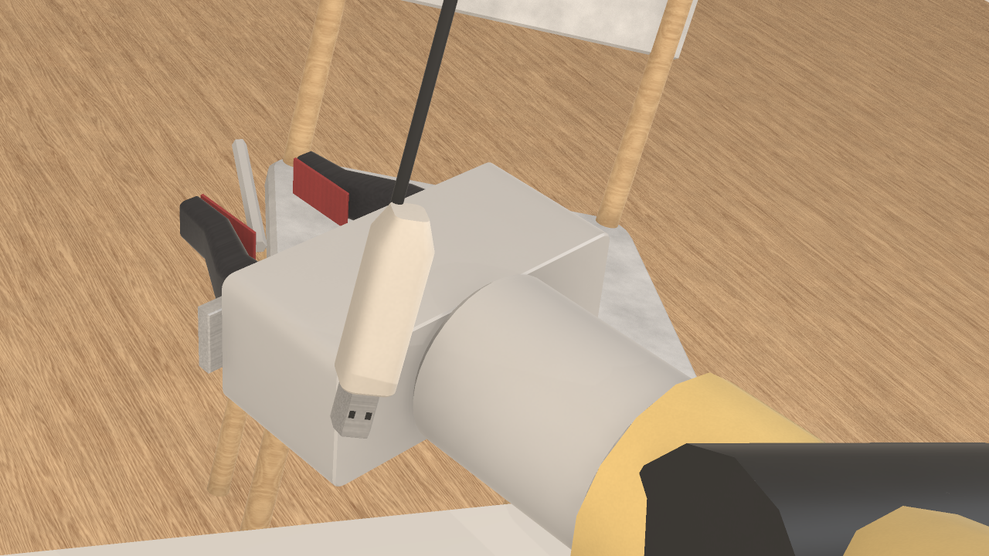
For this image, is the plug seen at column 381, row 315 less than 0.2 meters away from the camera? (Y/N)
N
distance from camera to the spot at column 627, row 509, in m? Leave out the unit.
0.44
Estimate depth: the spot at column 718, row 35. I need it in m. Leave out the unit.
4.68
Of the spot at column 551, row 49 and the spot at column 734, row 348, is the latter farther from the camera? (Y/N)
N
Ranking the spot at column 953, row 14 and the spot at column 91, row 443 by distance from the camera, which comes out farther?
spot at column 953, row 14
